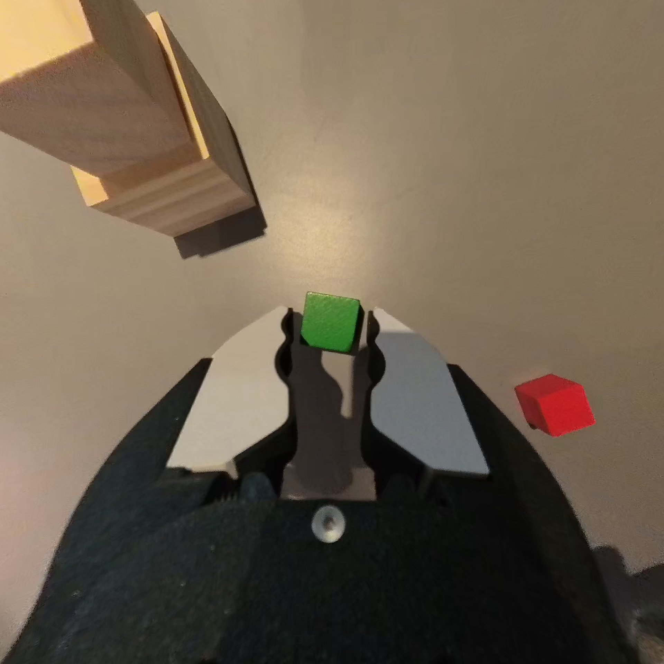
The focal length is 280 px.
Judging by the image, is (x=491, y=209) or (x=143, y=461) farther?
(x=491, y=209)

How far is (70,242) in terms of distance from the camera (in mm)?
158

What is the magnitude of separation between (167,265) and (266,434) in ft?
0.434

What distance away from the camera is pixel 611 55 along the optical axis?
0.131m

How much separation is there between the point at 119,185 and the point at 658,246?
242 mm

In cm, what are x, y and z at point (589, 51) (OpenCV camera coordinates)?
(12.1, -13.2, 13.1)

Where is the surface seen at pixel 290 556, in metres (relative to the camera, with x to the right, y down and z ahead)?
(-0.007, 0.036, 0.045)

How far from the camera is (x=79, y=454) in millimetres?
172

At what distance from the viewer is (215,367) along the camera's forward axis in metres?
0.088

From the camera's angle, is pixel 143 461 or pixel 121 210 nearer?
pixel 143 461

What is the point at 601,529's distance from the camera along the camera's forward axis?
0.507ft

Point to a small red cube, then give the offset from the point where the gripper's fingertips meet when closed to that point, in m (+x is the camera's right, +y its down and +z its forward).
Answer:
[555, 404], offset (0.105, 0.044, -0.014)

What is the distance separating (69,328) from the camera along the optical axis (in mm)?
164

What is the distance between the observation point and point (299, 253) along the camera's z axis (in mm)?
151

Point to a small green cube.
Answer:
(329,323)

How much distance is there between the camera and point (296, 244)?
0.493 feet

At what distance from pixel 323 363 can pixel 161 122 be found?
0.118 meters

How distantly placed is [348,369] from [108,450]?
0.156 meters

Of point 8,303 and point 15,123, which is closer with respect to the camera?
point 15,123
